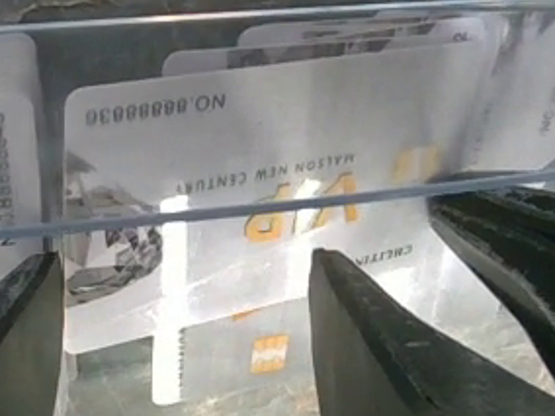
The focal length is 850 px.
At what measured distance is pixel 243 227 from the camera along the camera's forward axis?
165mm

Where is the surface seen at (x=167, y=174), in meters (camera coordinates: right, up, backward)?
(-0.020, 0.006, -0.153)

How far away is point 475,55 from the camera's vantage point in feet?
0.58

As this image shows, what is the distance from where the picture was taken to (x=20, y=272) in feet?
0.43

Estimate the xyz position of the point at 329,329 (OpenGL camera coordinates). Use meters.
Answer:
(0.007, -0.018, -0.129)

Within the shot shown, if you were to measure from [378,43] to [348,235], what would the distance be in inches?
1.60

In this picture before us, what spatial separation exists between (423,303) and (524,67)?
0.06 meters

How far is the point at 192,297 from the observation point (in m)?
0.17

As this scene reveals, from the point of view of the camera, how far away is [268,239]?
171 millimetres

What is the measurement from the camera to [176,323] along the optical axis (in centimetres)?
18.0

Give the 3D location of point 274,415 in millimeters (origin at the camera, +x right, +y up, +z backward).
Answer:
(-2, -55, -230)

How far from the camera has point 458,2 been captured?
0.17 m

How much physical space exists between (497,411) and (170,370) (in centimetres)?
12.2

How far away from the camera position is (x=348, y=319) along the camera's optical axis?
11.4 cm

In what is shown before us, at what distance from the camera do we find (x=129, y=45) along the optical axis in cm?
15.4

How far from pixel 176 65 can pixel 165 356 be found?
70mm
